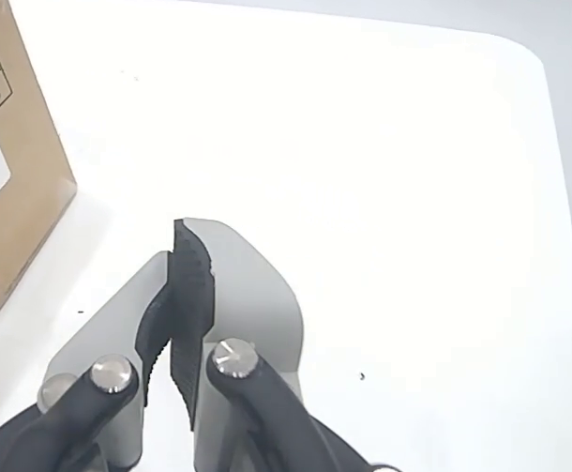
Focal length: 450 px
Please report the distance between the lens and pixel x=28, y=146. Approximately 25.0 cm
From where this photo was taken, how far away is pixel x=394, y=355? Approximately 27.1 cm
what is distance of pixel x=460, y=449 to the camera Approximately 24.3 cm
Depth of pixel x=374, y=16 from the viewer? Approximately 179.3 cm
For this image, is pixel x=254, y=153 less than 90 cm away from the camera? Yes
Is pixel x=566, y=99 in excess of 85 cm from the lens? Yes
